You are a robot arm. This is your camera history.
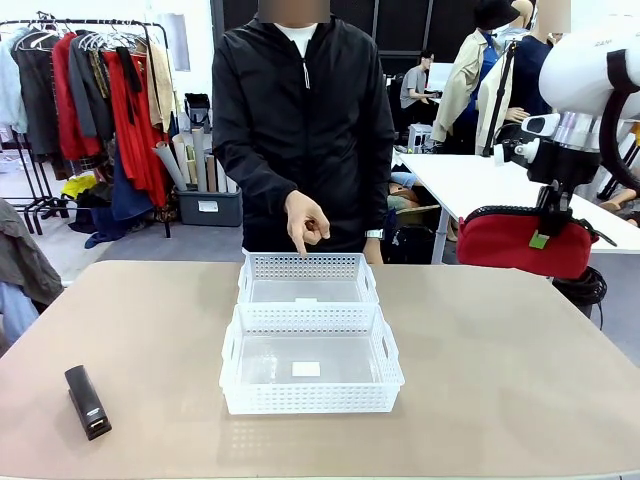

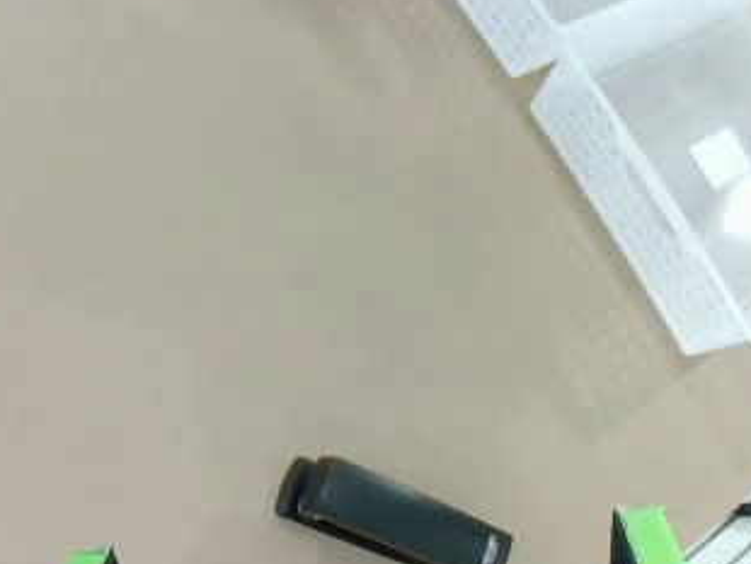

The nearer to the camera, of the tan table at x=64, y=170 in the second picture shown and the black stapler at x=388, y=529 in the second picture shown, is the black stapler.
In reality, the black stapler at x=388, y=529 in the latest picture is 1.4 inches wide.
